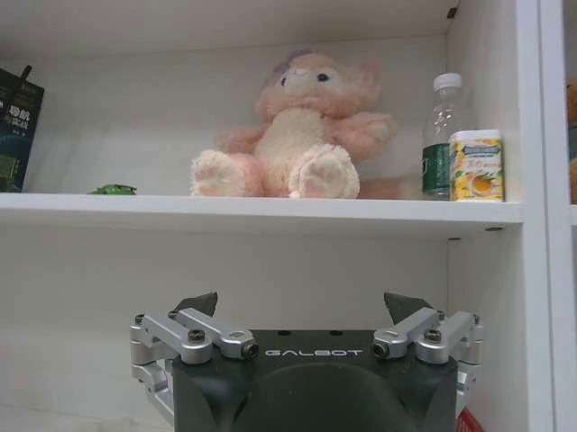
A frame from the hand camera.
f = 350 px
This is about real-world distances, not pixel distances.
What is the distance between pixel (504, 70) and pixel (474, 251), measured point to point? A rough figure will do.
201 millimetres
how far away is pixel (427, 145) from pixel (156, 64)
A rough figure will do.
521 millimetres
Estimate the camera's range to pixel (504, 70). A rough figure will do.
352 millimetres
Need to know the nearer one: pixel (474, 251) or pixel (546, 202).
pixel (546, 202)
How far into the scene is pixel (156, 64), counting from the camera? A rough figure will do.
665 millimetres
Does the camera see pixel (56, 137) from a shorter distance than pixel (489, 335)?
no
